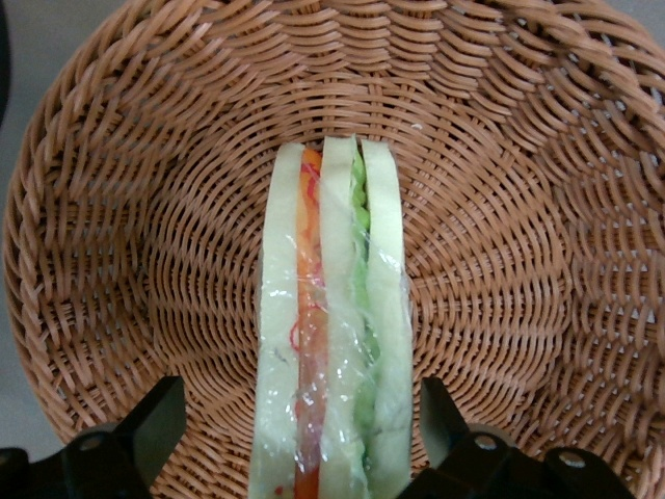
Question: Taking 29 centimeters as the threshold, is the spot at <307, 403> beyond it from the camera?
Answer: No.

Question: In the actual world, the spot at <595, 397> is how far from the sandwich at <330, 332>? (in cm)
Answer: 13.5 centimeters or so.

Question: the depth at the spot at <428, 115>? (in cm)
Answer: Somewhere near 17.7 centimeters.

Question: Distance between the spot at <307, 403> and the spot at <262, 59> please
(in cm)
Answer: I'd say 13.4 centimeters.

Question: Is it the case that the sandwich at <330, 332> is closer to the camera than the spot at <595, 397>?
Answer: Yes.

